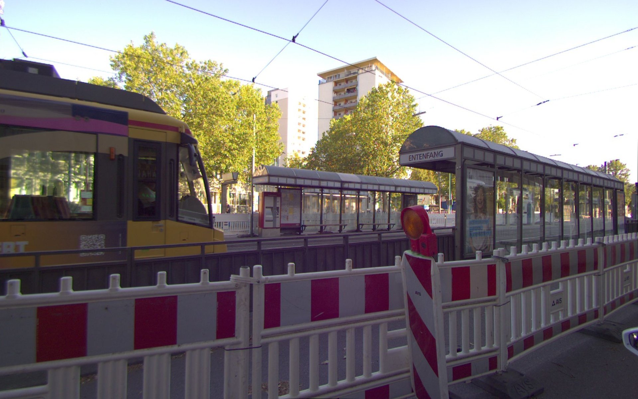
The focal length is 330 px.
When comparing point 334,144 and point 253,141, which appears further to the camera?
point 334,144

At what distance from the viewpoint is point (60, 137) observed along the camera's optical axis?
471cm

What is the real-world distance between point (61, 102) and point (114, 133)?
73 cm

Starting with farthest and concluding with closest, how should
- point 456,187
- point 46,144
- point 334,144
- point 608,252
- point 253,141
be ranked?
point 334,144
point 253,141
point 456,187
point 46,144
point 608,252

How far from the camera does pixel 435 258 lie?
6273 millimetres

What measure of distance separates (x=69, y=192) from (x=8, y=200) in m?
1.98

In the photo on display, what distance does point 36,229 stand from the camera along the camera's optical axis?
453 cm

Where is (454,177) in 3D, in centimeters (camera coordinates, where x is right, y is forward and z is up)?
(273, 671, 48)

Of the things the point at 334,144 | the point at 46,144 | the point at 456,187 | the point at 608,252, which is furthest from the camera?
the point at 334,144

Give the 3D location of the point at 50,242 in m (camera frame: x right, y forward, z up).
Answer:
(-3.83, 4.63, -0.55)

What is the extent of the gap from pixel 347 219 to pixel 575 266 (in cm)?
1504

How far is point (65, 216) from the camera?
4.71 meters

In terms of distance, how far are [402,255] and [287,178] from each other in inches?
360

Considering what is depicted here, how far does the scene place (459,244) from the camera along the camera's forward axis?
21.8 ft

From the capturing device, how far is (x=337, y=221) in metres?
17.3

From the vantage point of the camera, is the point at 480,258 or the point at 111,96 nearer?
the point at 111,96

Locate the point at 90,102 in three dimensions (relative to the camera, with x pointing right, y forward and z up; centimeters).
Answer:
(-351, 496, 144)

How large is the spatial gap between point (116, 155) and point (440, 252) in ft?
19.3

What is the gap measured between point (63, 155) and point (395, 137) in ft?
139

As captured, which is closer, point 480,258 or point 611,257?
point 611,257

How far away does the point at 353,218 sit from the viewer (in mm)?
18973

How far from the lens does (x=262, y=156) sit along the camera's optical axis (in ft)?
150

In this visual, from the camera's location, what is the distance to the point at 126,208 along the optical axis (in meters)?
5.21
